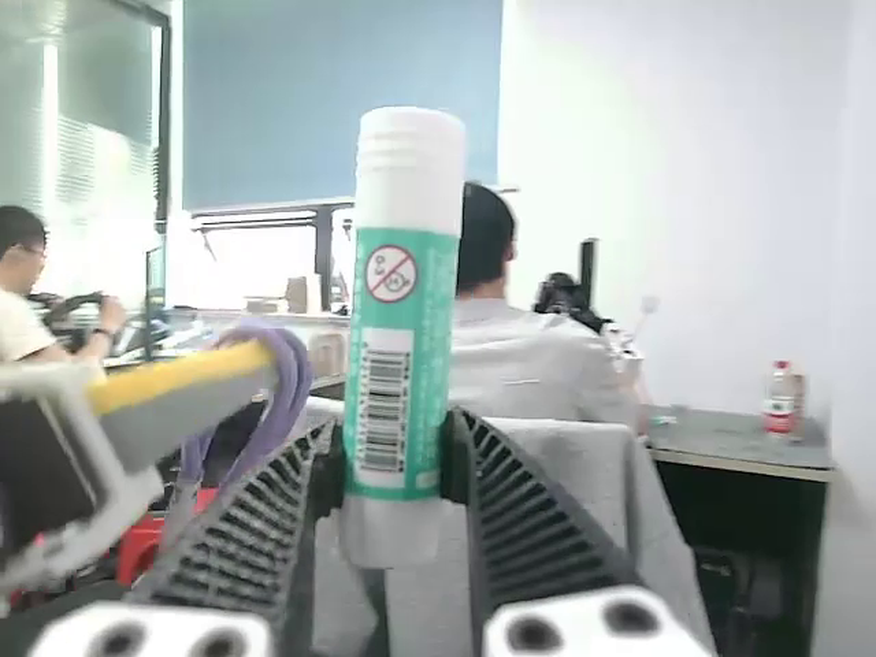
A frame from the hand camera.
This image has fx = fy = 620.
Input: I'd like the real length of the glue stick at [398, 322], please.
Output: Maybe 0.093 m.
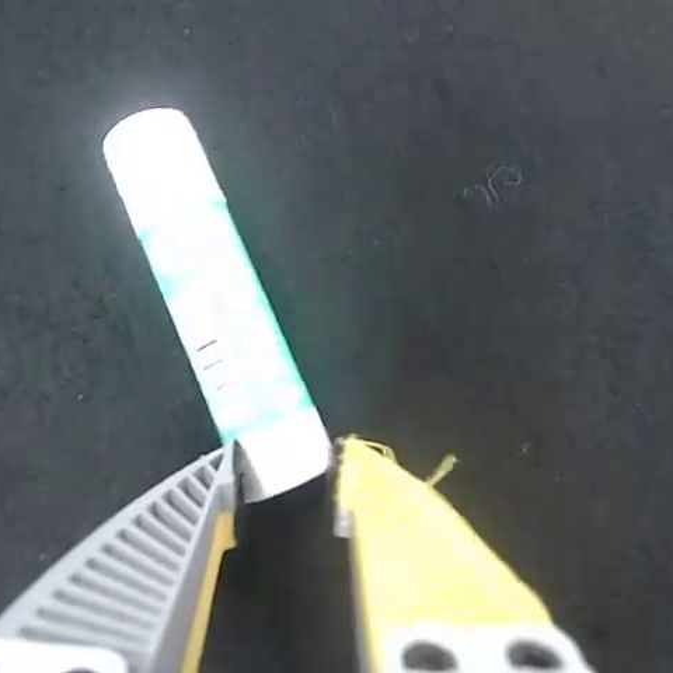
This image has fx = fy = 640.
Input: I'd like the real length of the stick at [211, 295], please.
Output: Maybe 0.093 m.
